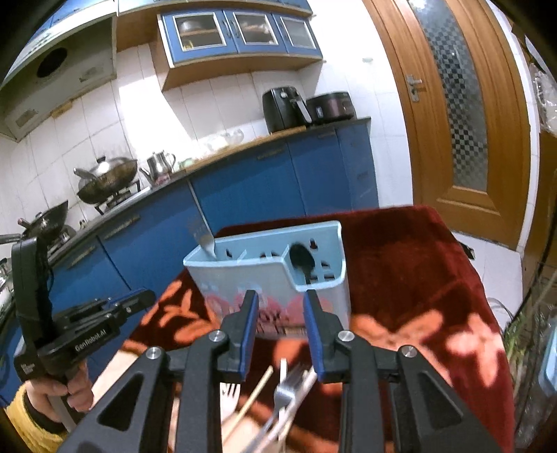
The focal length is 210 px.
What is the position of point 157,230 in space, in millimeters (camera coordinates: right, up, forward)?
(-418, 40, 649)

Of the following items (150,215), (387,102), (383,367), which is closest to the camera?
(383,367)

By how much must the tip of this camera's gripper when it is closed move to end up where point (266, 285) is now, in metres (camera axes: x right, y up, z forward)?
(-0.014, -0.007, 0.081)

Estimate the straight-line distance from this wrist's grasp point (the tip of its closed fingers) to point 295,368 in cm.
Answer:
12.4

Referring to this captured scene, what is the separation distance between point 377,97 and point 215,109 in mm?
1048

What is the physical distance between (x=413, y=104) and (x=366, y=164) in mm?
558

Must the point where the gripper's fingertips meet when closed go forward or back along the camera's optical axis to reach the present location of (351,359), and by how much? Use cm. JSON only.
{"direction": "back", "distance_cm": 6.4}

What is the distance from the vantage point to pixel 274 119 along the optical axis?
110.9 centimetres

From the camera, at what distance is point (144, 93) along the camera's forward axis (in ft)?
2.646

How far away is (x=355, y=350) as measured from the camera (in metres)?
0.069

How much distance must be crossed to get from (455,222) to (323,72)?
1419mm

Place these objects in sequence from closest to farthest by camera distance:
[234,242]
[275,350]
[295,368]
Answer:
[295,368] < [275,350] < [234,242]

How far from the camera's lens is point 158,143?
962mm

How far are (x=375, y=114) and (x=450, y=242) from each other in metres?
1.286

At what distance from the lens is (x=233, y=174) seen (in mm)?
776

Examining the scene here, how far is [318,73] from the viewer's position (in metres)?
1.241

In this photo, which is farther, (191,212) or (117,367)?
(191,212)

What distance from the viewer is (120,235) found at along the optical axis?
1.862ft

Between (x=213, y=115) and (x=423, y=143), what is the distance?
132.2 cm

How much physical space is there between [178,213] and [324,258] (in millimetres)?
609

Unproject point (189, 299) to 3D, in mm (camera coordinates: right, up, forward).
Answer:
(-173, -110, 378)

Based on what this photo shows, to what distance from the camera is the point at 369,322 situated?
0.803 ft

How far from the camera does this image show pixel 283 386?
18.1 centimetres

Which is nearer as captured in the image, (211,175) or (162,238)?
(162,238)

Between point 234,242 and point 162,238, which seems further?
point 162,238

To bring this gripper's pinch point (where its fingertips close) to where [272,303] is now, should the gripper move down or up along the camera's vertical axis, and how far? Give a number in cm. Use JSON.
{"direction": "down", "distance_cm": 2.9}

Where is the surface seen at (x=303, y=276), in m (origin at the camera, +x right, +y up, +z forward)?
(0.028, -0.041, 0.248)
